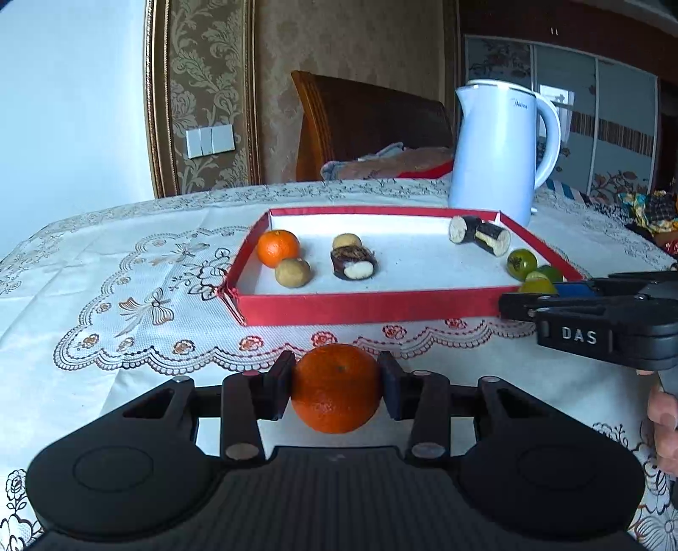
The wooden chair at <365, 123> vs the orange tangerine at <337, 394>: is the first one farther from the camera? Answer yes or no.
Yes.
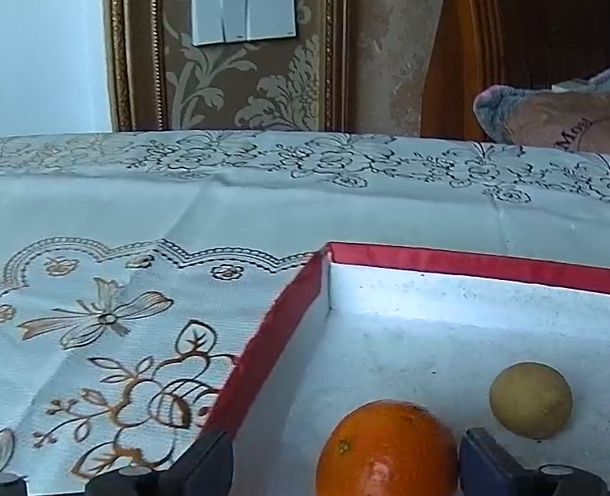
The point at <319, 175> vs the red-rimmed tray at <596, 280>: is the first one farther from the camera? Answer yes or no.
Yes.
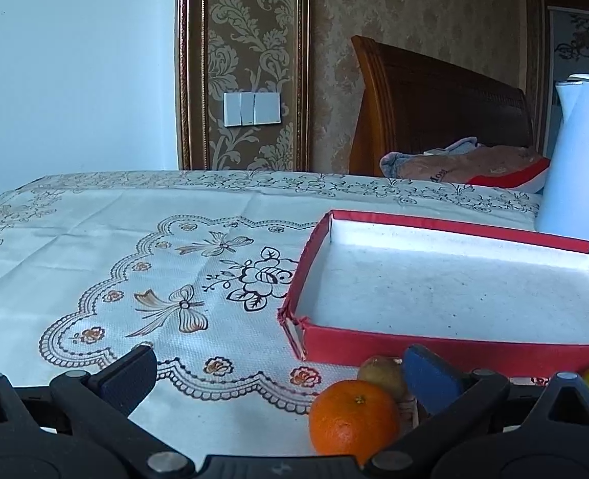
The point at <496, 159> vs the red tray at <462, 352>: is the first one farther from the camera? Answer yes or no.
Yes.
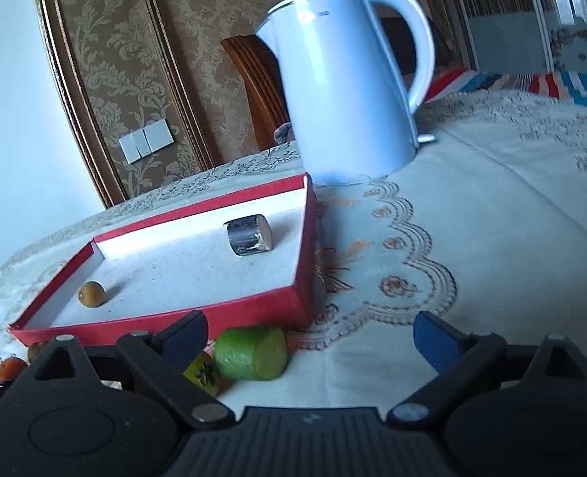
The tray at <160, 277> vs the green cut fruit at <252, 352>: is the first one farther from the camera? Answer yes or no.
Yes.
